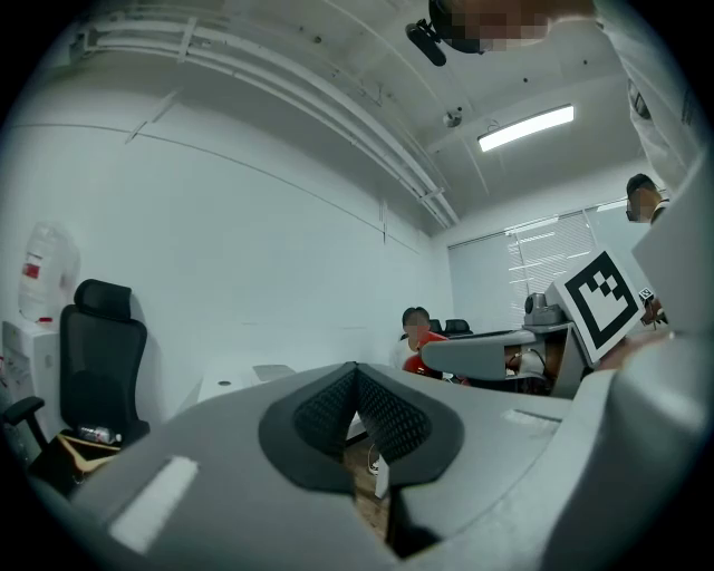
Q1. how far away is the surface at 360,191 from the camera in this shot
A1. 5.9ft

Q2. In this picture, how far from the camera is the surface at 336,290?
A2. 4.4ft

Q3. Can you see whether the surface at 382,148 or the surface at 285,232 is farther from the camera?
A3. The surface at 382,148

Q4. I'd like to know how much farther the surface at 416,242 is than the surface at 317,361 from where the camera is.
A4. 4.6ft

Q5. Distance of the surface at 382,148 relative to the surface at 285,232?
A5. 4.3ft

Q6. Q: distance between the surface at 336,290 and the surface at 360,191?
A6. 4.0ft

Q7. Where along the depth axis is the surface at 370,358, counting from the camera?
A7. 4.9ft

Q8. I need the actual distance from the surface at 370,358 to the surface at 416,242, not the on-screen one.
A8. 6.2ft

